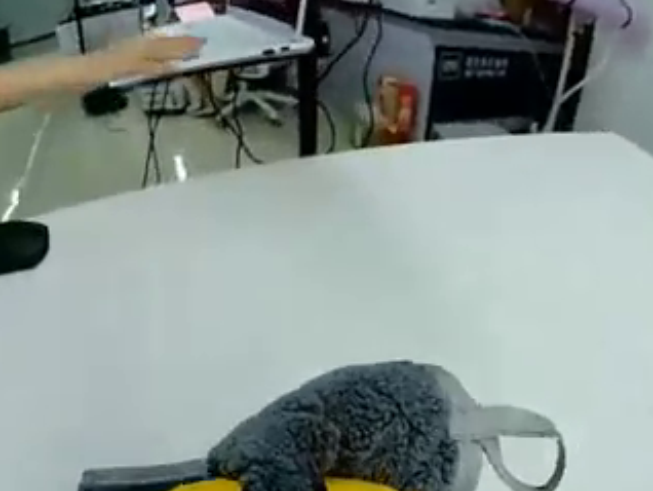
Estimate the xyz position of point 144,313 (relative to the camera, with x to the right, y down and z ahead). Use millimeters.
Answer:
(-141, 52, 311)

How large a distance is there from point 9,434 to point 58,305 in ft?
0.413

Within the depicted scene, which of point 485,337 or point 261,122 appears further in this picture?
point 261,122

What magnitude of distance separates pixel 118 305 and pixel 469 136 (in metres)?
1.971

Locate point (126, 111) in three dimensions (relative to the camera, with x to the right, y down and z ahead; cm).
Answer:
(-145.0, -100.7, 283.3)

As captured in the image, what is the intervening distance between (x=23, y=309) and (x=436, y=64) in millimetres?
1944

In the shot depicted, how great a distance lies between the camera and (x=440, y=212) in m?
0.444

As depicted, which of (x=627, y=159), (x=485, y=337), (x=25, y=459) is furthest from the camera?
(x=627, y=159)

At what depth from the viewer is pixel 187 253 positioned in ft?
1.218

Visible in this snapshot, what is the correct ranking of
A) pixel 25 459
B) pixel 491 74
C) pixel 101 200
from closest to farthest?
pixel 25 459 → pixel 101 200 → pixel 491 74

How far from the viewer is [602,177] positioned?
563 millimetres

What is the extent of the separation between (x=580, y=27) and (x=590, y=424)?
2.307 metres

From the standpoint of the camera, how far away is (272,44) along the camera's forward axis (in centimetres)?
50.6

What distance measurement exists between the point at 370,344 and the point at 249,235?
162mm

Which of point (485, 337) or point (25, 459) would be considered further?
point (485, 337)

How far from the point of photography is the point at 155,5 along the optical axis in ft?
15.948

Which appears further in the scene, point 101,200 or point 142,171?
point 142,171

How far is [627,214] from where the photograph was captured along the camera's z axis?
1.580 feet

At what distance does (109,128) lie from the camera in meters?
2.606

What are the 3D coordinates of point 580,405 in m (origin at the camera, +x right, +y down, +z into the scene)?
(0.186, 0.111, 0.257)

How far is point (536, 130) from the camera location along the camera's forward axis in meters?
2.162

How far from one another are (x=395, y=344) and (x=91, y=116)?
330.6 cm

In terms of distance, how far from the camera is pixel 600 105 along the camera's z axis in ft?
6.403
